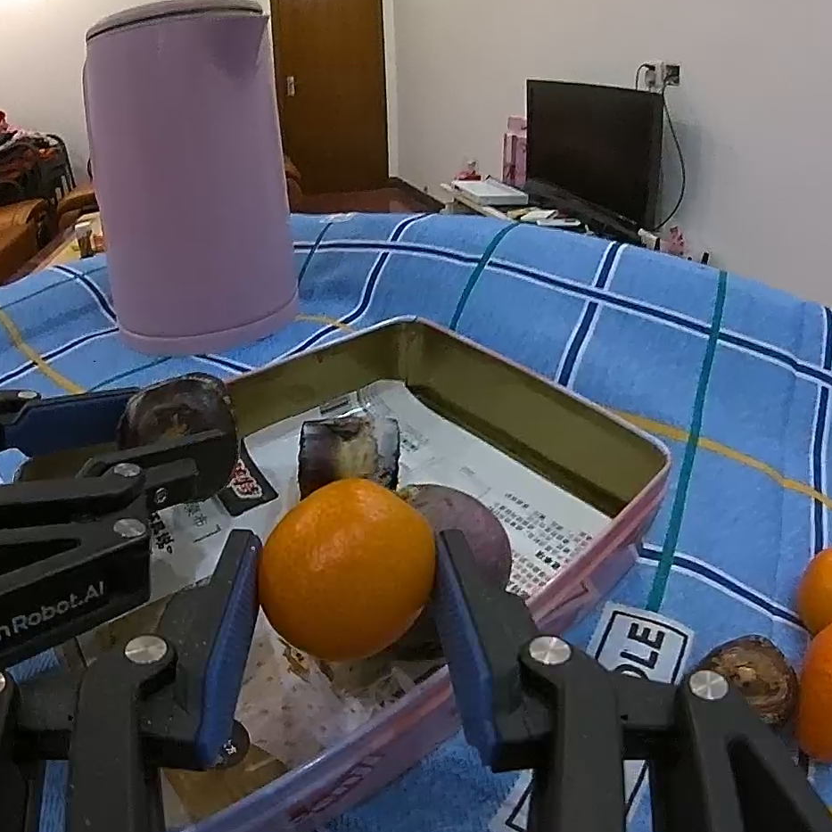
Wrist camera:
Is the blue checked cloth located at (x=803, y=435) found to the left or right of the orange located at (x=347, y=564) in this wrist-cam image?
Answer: right
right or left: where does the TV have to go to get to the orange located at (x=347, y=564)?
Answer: left
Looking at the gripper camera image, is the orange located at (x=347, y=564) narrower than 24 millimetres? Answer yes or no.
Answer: no
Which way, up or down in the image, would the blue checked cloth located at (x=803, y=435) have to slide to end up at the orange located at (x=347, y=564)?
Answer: down
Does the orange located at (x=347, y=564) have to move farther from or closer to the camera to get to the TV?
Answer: farther
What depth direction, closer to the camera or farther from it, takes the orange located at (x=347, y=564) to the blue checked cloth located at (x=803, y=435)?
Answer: farther
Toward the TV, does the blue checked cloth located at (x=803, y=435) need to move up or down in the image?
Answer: up
